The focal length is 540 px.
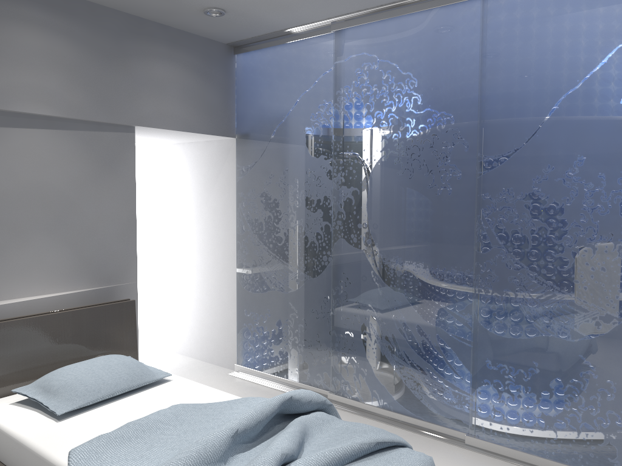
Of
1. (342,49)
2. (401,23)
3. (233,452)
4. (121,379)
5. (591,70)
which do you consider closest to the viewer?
(233,452)

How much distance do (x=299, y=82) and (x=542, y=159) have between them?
188 cm

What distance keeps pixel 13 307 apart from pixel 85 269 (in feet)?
1.75

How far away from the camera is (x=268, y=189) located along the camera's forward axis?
4285 millimetres

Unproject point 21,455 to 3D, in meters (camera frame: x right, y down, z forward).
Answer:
(-1.30, 1.01, 2.43)

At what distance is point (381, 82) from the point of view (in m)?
3.56

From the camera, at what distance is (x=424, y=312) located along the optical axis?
3.45 meters

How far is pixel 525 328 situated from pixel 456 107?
1352mm

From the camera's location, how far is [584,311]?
9.31ft

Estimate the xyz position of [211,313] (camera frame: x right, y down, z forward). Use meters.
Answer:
(-0.90, 0.72, 4.83)

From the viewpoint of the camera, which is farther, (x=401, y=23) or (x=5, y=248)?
(x=401, y=23)

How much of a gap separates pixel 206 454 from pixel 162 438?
1.31 ft

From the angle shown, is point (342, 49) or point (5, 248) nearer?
point (5, 248)

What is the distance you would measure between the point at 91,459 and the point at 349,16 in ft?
10.0

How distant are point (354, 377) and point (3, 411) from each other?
216 cm

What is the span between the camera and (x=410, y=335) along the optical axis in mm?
3522

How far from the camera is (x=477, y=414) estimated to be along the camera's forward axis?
3234 mm

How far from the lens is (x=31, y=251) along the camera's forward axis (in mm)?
3264

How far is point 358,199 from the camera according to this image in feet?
12.2

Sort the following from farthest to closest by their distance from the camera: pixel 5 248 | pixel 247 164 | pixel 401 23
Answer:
1. pixel 247 164
2. pixel 401 23
3. pixel 5 248

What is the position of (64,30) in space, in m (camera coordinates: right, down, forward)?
(-1.51, -1.25, 3.30)

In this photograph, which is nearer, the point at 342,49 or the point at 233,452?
the point at 233,452

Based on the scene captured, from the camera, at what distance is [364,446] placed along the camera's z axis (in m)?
2.19
